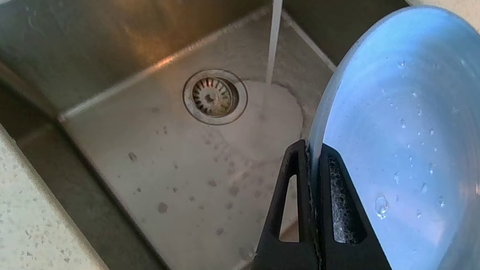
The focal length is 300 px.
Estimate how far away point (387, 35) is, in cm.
15.9
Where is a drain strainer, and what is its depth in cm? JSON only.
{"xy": [215, 93], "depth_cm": 60.3}
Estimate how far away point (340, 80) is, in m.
0.134
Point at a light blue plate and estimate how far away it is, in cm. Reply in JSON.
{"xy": [417, 122], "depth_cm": 19.6}
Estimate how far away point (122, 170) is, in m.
0.517
